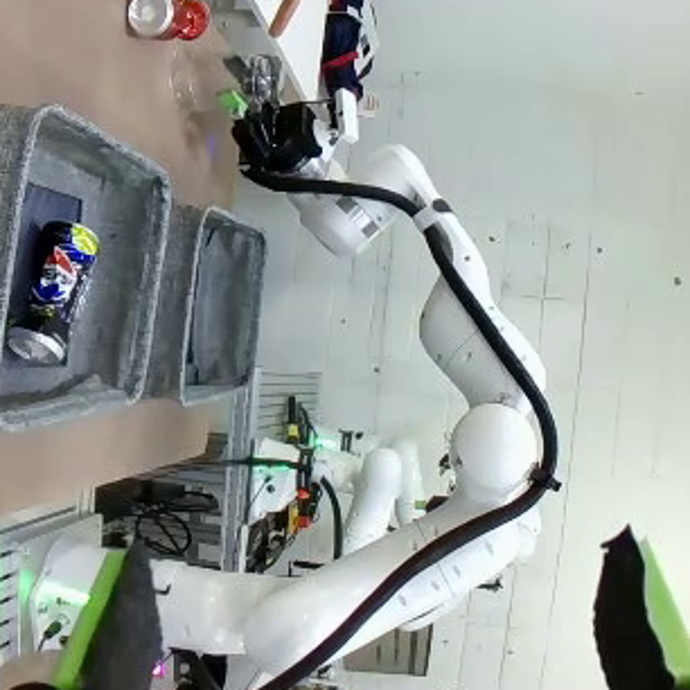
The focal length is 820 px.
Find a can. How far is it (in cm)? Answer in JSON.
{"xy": [39, 337], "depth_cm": 62.1}
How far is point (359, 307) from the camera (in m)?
3.638
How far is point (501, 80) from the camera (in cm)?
355.8
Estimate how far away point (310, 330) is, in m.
3.666
